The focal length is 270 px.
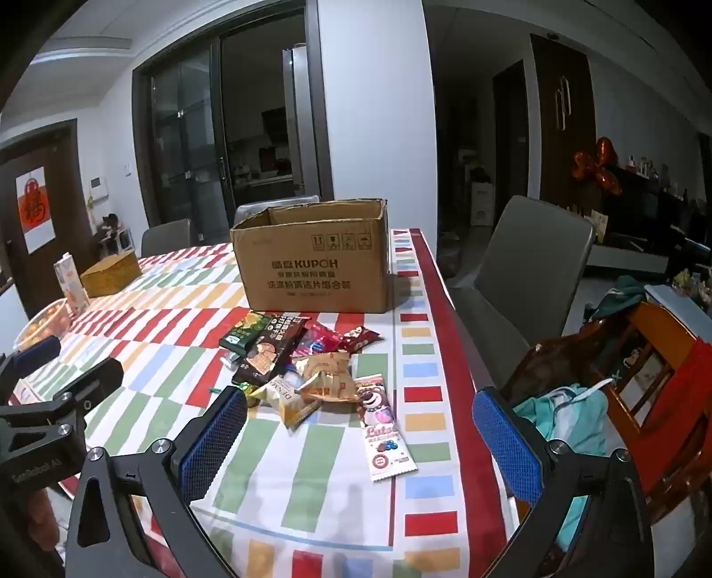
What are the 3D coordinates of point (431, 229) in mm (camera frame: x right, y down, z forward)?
(419, -451, 1536)

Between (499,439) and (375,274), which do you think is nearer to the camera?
(499,439)

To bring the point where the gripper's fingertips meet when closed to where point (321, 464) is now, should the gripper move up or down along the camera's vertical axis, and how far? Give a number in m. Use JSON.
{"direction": "down", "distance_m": 0.106}

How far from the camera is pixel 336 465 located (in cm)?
21.6

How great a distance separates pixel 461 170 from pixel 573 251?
351.7 cm

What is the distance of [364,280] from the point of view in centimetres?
38.7

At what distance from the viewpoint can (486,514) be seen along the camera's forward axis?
15.6cm

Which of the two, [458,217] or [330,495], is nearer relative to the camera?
[330,495]

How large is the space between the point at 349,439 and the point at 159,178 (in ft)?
7.655

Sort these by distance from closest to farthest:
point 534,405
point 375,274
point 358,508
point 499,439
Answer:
point 499,439
point 358,508
point 375,274
point 534,405

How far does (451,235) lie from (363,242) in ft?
6.715

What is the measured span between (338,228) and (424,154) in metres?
1.263

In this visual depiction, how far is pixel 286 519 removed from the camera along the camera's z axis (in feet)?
0.554

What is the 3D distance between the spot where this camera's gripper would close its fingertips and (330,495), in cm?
13.8

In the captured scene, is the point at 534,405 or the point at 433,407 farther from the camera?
the point at 534,405

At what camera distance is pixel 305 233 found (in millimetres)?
358

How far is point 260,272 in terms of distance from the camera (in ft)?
1.324

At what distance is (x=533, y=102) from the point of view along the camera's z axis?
1588 mm

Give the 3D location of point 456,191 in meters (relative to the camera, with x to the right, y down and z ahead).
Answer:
(1.370, -1.632, 3.506)

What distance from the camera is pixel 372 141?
4.247ft

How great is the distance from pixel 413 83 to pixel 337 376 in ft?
5.031

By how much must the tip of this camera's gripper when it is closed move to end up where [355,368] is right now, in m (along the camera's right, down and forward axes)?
(-0.007, 0.038, 0.194)

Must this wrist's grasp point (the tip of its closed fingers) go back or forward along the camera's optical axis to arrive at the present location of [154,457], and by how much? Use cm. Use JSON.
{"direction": "back", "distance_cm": 7.6}

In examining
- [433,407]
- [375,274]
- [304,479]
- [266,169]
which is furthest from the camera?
[266,169]

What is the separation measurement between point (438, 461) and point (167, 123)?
2395 millimetres

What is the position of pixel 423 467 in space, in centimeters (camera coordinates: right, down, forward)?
(5.6, 14.1, 20.6)

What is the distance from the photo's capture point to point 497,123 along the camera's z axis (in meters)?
2.481
